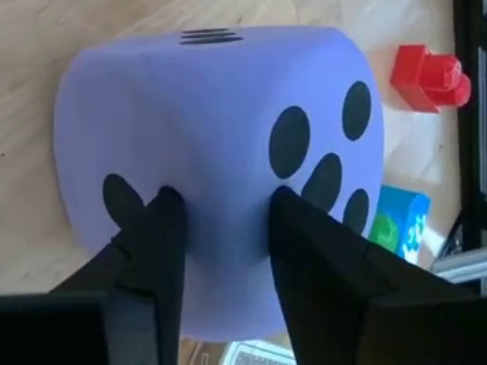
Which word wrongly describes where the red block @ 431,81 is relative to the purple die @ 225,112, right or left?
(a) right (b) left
b
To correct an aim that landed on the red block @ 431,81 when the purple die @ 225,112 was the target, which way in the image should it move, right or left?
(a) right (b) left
b
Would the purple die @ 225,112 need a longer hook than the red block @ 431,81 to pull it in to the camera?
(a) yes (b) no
b
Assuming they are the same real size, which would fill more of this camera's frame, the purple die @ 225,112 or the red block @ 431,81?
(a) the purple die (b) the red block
a
